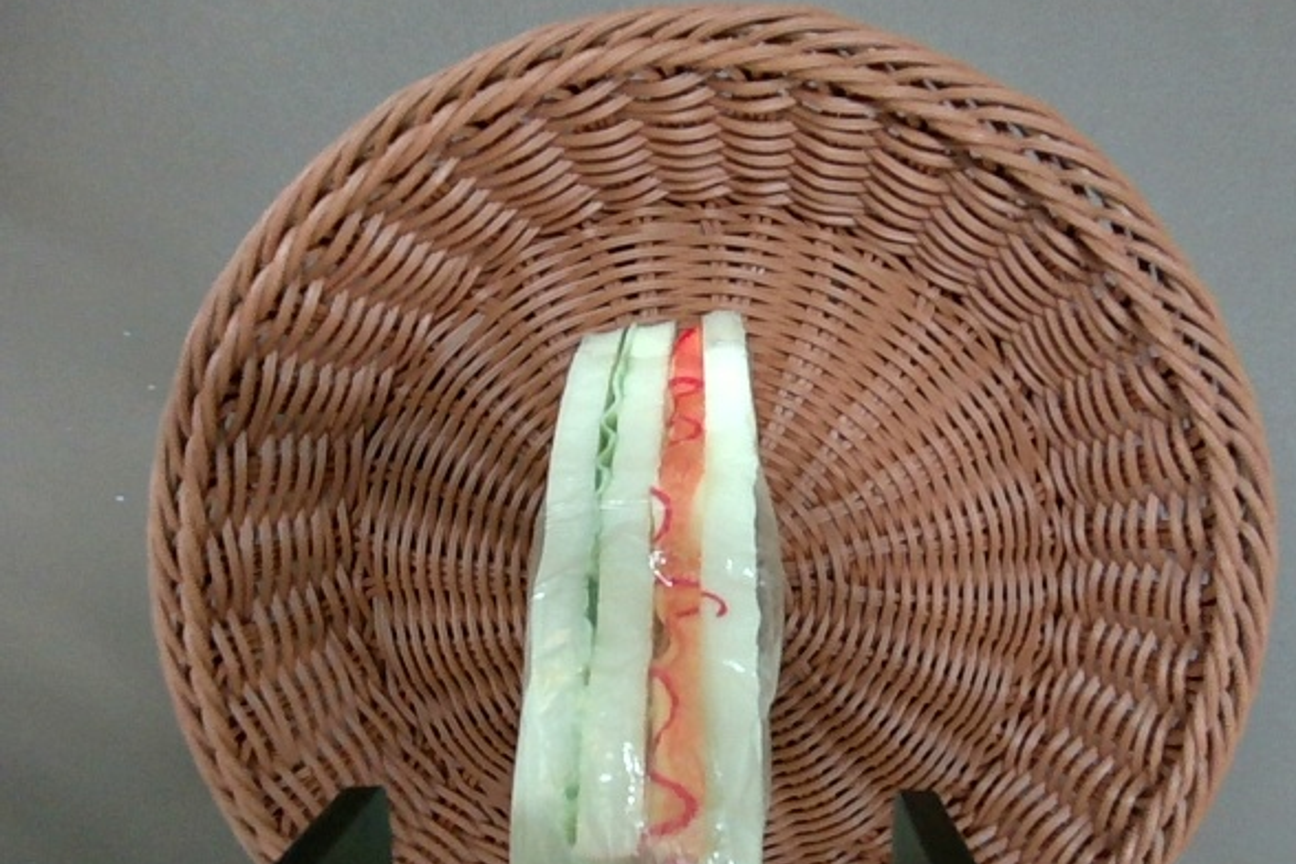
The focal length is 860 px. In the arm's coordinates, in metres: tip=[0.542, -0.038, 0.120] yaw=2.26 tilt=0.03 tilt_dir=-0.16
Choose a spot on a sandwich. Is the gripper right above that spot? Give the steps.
Sandwich: at (644, 651)
Spot straight below the gripper: (647, 803)
Gap right in the picture ≈ -0.002 m
Gap up in the picture ≈ 0.025 m
Picture right, in the arm's axes = (cos(yaw), sin(yaw)) = (cos(2.26), sin(2.26)) = (-0.636, 0.772)
Picture up, in the arm's axes = (-sin(yaw), cos(yaw)) = (-0.772, -0.636)
Move = gap right × picture right + gap up × picture up = -0.002 × (-0.636, 0.772) + 0.025 × (-0.772, -0.636) = (-0.018, -0.017) m
Goal = tip + move = (0.542, -0.038) + (-0.018, -0.017) = (0.524, -0.055) m
Length of the move = √((-0.018)² + (-0.017)²) = 0.025 m
Lined up (within 0.02 m)? 0.025 ≥ 0.02, so no
